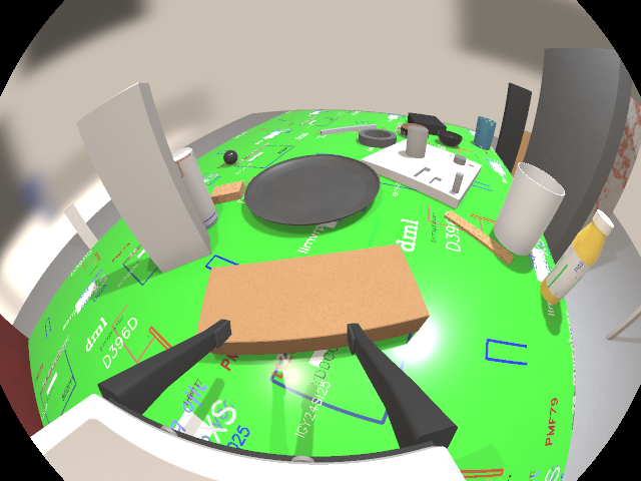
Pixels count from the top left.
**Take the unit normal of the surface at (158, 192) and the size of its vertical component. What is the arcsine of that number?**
around 0°

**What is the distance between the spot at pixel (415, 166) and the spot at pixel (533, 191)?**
around 0.245m

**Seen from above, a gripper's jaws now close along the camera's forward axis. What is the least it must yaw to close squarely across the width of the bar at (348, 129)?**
around 16°

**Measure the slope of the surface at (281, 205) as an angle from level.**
around 0°

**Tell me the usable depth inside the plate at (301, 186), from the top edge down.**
around 0.016m

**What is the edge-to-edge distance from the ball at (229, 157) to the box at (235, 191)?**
around 0.135m

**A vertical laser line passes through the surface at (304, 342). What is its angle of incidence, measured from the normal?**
around 88°

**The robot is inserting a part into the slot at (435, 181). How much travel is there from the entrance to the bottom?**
around 0.006m

